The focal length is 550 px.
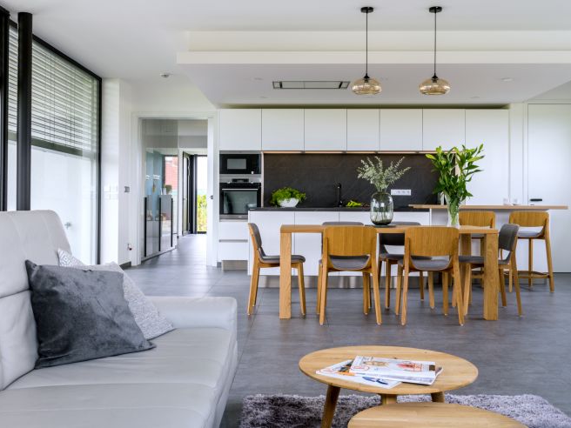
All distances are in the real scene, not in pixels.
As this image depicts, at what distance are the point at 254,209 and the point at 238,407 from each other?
13.4ft

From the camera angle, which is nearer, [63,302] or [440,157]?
[63,302]

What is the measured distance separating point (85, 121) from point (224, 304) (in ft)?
18.4

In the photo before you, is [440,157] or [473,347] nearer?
[473,347]

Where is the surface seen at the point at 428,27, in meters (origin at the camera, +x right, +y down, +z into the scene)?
(1.51, -1.97, 5.83)

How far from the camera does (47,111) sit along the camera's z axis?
6.26 meters

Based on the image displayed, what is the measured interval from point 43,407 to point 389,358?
1227 millimetres

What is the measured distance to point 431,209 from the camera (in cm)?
662

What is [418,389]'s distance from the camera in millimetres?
1776

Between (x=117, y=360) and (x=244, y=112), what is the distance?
6.49m

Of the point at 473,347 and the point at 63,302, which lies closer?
the point at 63,302

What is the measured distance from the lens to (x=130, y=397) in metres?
1.61

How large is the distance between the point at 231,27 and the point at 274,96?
5.97 ft

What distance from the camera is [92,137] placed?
763 cm

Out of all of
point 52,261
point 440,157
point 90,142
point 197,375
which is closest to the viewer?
point 197,375

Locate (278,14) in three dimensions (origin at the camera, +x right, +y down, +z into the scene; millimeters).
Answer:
(-65, -1969, 5414)

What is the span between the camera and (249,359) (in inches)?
134

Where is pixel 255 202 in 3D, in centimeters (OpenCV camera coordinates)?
(-46, -18, 831)

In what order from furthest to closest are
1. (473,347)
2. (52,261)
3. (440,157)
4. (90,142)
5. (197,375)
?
(90,142) → (440,157) → (473,347) → (52,261) → (197,375)

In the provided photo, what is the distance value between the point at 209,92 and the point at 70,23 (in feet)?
7.13

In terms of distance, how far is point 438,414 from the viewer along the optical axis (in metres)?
1.63

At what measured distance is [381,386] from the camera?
1792 millimetres

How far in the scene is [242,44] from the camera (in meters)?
5.99
